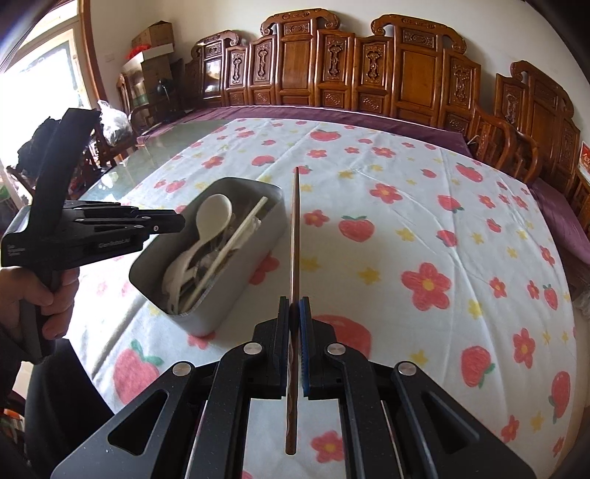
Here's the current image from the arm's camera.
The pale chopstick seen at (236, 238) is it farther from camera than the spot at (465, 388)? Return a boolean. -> true
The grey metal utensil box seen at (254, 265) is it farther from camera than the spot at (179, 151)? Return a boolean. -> false
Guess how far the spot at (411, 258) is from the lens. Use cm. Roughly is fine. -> 27 cm
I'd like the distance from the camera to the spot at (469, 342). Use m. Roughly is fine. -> 0.18 m
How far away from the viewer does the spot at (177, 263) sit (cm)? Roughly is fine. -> 27 cm
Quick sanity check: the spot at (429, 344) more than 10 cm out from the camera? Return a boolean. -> true
